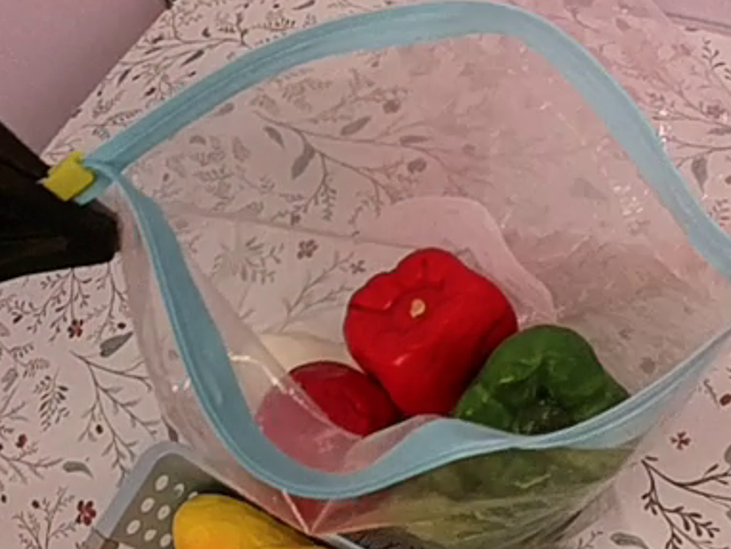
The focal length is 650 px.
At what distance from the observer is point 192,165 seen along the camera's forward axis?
571 mm

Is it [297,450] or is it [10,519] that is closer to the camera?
[297,450]

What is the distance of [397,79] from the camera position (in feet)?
1.822

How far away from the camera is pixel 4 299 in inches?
21.76

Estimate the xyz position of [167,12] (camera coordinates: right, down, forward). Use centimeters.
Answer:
(-24.4, -33.8, 76.0)

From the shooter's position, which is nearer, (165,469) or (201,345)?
(201,345)

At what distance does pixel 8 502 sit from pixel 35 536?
0.141 feet

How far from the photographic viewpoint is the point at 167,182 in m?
0.567

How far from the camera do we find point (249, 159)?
553 millimetres

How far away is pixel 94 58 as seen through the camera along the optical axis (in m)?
0.759

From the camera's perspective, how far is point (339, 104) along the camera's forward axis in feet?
1.828

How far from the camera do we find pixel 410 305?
0.279 metres

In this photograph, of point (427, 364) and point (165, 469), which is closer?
point (427, 364)

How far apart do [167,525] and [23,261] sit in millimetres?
205

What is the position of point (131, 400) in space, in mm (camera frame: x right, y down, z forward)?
(-170, 91, 446)

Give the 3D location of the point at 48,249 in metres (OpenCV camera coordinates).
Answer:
(-0.102, -0.009, 0.194)

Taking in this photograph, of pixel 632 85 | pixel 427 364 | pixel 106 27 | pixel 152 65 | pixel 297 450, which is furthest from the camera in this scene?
pixel 106 27

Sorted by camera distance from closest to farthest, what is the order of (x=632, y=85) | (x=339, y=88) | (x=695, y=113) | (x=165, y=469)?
(x=165, y=469) → (x=695, y=113) → (x=632, y=85) → (x=339, y=88)

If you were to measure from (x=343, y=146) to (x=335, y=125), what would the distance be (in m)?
0.028

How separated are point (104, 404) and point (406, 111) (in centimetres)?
33.4

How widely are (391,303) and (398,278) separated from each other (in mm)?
13

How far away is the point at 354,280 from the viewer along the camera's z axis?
0.451 metres

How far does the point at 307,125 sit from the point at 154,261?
397 millimetres
